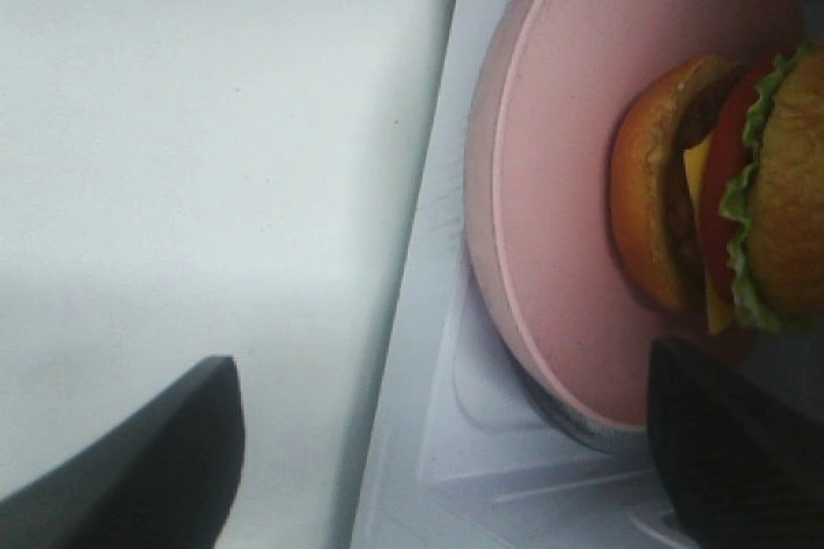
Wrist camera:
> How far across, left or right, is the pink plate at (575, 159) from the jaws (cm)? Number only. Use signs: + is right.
5.5
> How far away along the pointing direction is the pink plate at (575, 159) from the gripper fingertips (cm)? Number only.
17.0
